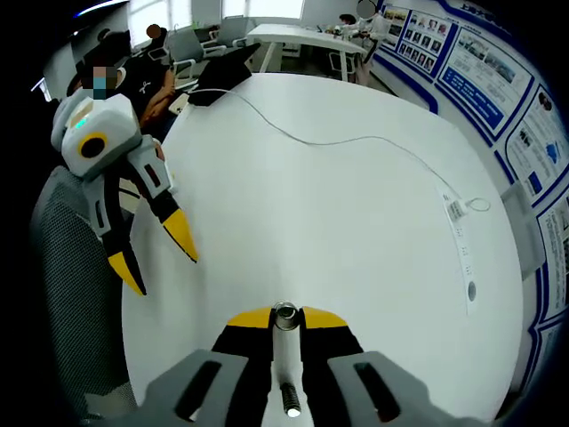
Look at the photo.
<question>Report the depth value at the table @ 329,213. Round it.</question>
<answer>around 0.25 metres</answer>
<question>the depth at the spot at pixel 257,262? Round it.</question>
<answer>around 0.21 metres</answer>
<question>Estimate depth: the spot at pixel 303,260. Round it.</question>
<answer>around 0.22 metres</answer>
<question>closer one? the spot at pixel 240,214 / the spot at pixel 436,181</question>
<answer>the spot at pixel 240,214</answer>
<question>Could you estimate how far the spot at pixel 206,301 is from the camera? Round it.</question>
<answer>around 0.19 metres</answer>
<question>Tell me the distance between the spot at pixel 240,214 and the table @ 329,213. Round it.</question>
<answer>around 0.12 metres</answer>
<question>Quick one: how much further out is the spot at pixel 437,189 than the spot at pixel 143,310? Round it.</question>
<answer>around 0.15 metres</answer>
